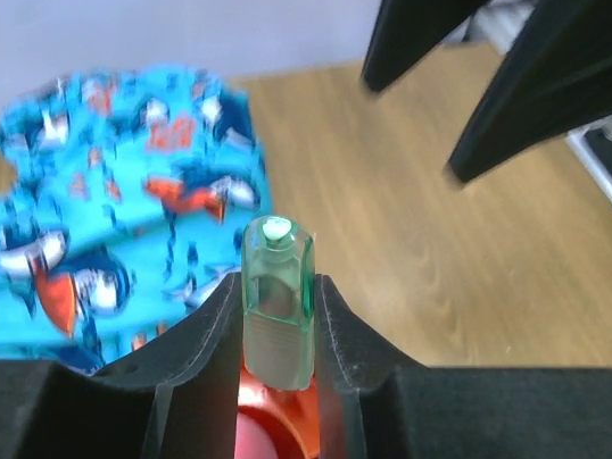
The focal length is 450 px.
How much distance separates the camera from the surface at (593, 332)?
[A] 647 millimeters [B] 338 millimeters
[B]
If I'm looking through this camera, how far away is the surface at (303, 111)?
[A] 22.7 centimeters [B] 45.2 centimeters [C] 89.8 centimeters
[B]
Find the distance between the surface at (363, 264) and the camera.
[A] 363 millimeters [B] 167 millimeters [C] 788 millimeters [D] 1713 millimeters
[A]
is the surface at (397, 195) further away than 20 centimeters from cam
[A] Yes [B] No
[A]
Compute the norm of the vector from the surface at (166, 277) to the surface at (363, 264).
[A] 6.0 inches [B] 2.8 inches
[A]
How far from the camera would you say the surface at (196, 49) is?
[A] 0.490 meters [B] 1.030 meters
[A]
